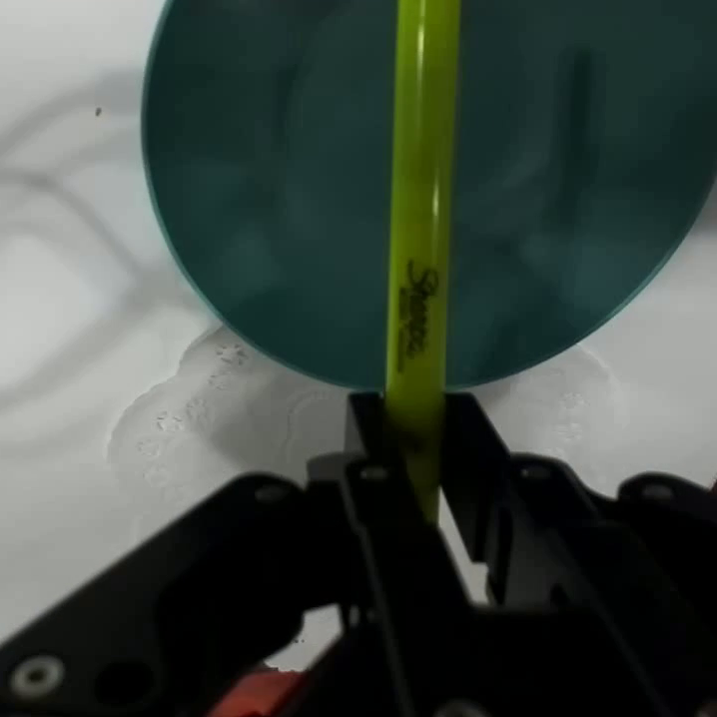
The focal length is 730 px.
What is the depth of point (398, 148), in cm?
14.8
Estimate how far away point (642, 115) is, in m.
0.26
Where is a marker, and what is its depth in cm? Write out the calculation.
Pixel: (423, 210)
Endpoints: (388, 259), (448, 261)
Apparent size = sqrt((448 - 388)**2 + (261 - 259)**2) = 60 px
Real size ~ 1.2 cm
Distance = focal length * real size / apparent size = 730 * 1.2 / 60 = 14.6 cm
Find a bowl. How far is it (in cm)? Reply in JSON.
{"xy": [281, 200], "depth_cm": 28.6}
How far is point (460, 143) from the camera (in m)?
0.29
